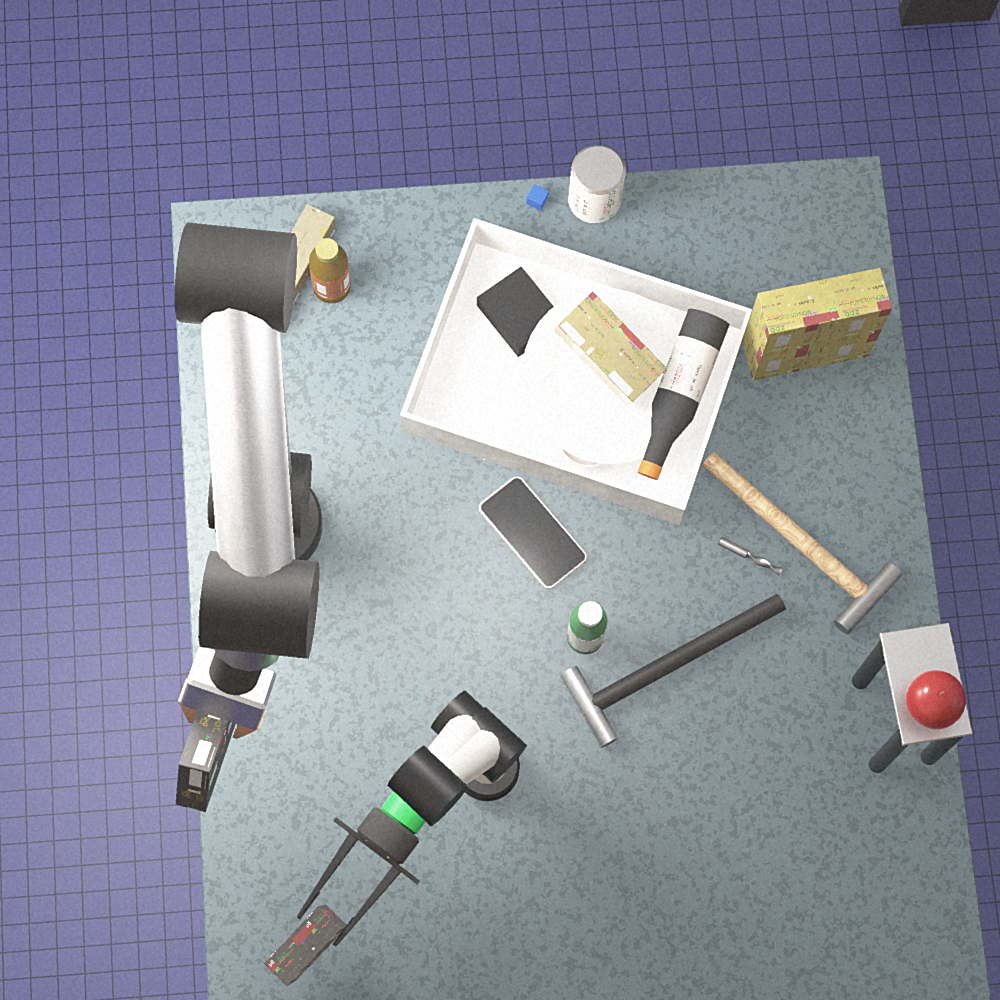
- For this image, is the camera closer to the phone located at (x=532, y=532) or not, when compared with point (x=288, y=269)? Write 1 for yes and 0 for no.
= 0
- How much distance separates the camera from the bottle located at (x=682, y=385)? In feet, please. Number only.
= 10.8
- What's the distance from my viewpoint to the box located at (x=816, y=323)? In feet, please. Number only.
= 10.6
